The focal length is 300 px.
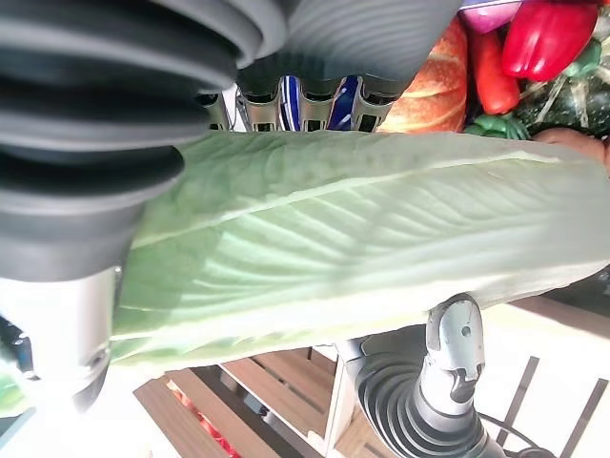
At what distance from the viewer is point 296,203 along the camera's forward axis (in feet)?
0.30

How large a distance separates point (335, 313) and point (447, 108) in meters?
0.38

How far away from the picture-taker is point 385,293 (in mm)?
104

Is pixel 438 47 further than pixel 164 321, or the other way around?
pixel 438 47

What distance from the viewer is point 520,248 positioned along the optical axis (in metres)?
0.12

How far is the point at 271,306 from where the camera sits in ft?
0.33

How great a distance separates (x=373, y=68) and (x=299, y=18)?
0.03 metres

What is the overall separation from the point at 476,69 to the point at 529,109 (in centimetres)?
10.1

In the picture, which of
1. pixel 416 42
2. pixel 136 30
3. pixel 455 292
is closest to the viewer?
pixel 136 30

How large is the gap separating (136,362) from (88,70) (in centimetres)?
9.1

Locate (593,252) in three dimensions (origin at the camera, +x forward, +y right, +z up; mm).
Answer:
(118, 119, -4)

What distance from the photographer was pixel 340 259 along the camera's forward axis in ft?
0.31

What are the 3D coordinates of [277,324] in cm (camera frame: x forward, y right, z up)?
(11.0, -0.5, -3.0)

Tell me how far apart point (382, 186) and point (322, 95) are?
3.8cm

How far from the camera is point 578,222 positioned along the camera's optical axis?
118 mm

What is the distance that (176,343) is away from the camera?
103 mm

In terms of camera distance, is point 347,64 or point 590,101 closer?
point 347,64

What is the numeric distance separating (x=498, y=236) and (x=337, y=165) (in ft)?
0.22

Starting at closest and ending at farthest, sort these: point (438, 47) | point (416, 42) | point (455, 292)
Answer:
point (416, 42)
point (455, 292)
point (438, 47)

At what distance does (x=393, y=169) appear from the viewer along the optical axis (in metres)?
0.10

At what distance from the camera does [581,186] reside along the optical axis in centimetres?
12.0

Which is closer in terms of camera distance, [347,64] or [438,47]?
[347,64]

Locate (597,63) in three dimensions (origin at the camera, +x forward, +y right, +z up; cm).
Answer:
(35.2, 36.5, 21.4)
